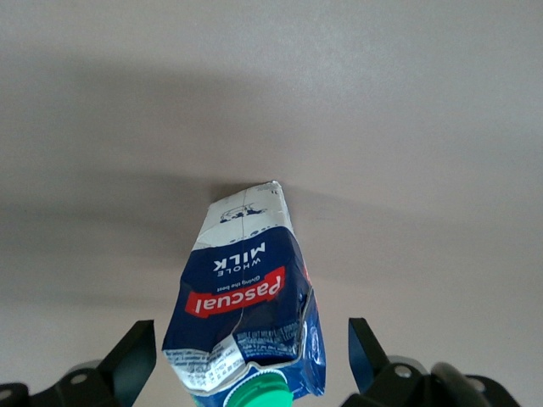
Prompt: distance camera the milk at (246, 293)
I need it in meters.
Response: 0.161 m

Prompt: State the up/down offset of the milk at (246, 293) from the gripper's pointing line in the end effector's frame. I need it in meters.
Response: up: 0.016 m

